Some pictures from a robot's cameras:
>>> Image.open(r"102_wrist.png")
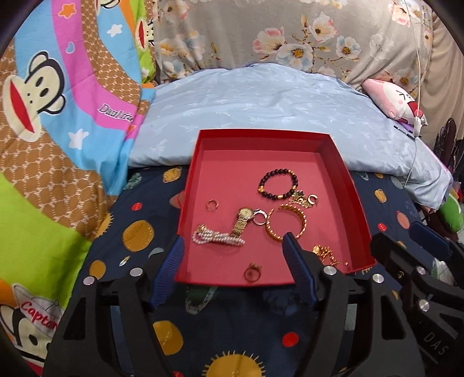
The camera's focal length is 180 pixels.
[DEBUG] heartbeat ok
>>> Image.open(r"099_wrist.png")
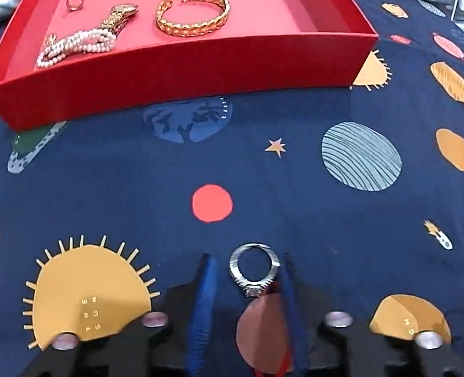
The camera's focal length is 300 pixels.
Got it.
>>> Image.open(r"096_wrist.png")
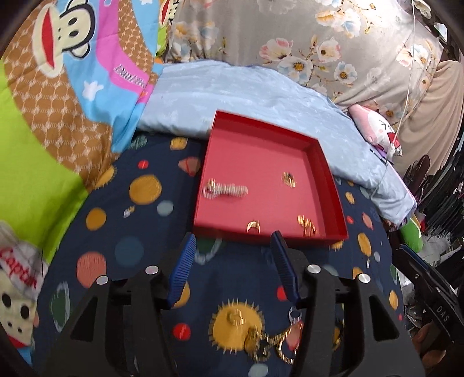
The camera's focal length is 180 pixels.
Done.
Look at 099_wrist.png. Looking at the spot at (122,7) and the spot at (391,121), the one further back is the spot at (122,7).
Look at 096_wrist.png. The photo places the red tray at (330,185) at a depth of 30.6 centimetres.
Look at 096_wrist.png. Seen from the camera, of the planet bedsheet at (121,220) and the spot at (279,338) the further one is the planet bedsheet at (121,220).
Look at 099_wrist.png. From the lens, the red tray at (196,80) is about 16.2 centimetres away.
